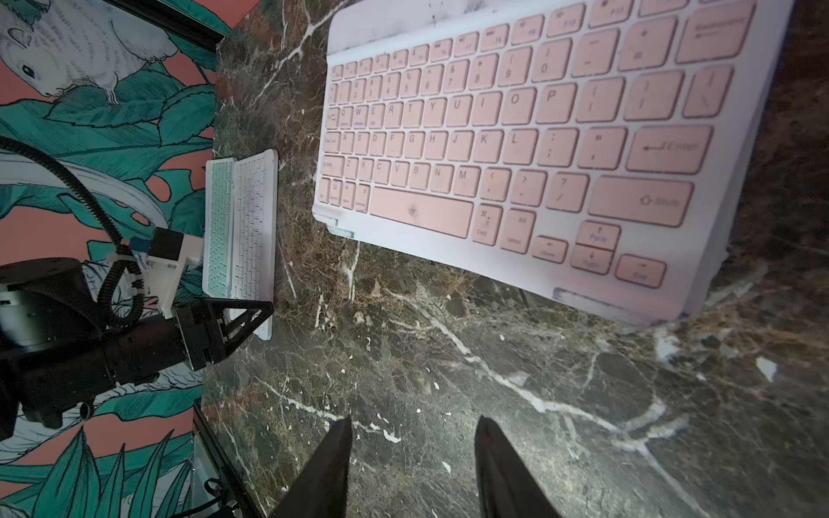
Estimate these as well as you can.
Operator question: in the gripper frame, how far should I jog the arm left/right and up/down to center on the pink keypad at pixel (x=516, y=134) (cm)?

4.6 cm to the right, then 7.9 cm up

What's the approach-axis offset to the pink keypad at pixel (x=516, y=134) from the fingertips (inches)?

~3.1 in

